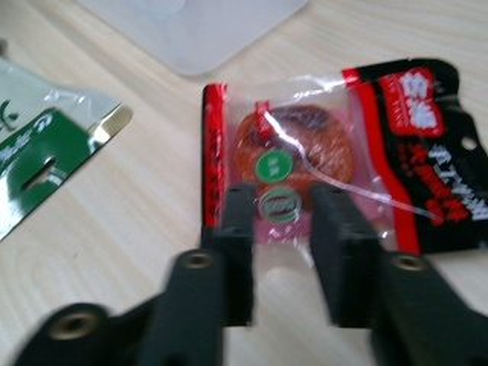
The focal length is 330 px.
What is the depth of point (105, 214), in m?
0.177
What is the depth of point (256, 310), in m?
0.144
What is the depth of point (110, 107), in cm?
21.0
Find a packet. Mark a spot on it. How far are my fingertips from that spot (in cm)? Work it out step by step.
Where the fingertips would meet: pixel (276, 202), depth ≈ 11.2 cm
Packet: pixel (365, 128), depth ≈ 17.0 cm
Ahead = object depth - fingertip depth = 17.0 - 11.2 = 5.8 cm
Right of the fingertips ≈ 5.1 cm
Down from the fingertips ≈ -3.4 cm
Total distance = √(ahead² + right² + down²) = √(5.8² + 5.1² + (-3.4)²) = 8.4 cm
